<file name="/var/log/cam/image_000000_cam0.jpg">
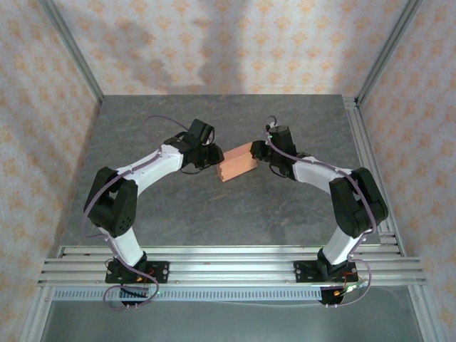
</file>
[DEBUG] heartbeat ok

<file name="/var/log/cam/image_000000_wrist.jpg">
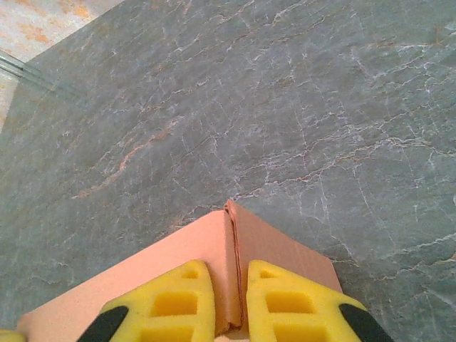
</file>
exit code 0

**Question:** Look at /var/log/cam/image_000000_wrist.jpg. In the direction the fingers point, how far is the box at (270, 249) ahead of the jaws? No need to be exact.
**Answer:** 14 mm

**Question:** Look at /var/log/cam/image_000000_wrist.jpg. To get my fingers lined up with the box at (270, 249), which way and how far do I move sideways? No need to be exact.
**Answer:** right by 15 mm

